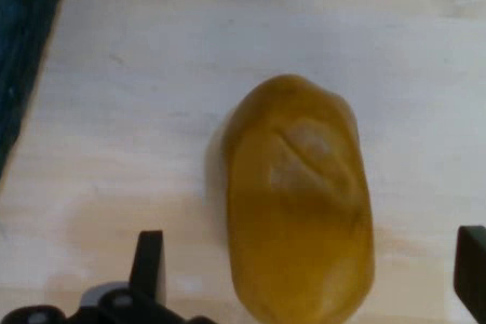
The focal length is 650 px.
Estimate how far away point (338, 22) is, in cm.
27.7
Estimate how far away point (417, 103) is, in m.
0.271
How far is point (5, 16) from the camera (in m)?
0.246
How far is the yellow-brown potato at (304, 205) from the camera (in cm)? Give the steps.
Physical span ≈ 5.0 cm
Edges: (226, 213), (370, 200)
Apparent span = sqrt((370 - 226)^2 + (213 - 200)^2) = 145 px
Distance = focal length * physical span / apparent span = 650 * 5.0 / 145 = 22.4 cm
